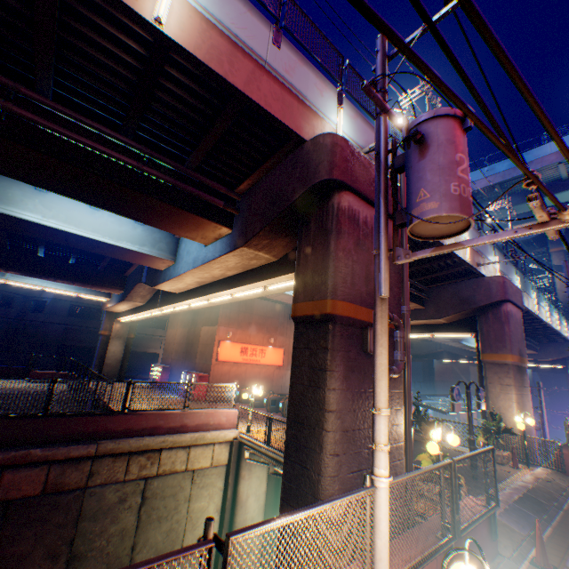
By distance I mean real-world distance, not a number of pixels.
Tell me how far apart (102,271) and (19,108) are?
17402 mm

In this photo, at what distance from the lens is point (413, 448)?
1384 centimetres

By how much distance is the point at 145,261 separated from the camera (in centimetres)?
1418

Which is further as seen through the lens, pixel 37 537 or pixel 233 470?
pixel 233 470

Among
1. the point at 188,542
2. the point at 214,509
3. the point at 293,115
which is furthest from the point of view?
the point at 214,509

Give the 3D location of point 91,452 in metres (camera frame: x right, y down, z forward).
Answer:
(-6.89, 5.97, 10.14)

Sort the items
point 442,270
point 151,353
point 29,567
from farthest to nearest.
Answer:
point 151,353 > point 442,270 > point 29,567

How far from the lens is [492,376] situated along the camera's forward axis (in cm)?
1515

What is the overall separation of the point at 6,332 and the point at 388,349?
45.2 metres

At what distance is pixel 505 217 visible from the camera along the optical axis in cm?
3756

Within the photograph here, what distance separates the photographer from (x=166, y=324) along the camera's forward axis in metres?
44.8

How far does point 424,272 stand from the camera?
16594 millimetres

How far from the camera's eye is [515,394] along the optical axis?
1438 cm

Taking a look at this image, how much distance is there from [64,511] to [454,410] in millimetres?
13845

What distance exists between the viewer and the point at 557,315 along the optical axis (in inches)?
1232

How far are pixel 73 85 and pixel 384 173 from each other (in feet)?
24.2

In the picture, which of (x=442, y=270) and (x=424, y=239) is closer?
(x=424, y=239)

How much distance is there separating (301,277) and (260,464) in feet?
36.5

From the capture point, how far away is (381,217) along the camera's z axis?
437cm

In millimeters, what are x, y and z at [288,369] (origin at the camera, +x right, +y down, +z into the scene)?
(380, 8072, 27047)

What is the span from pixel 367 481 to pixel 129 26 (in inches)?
344

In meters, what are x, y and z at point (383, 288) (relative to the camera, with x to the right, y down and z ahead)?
(1.42, 0.06, 4.06)

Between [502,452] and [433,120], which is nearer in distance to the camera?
[433,120]
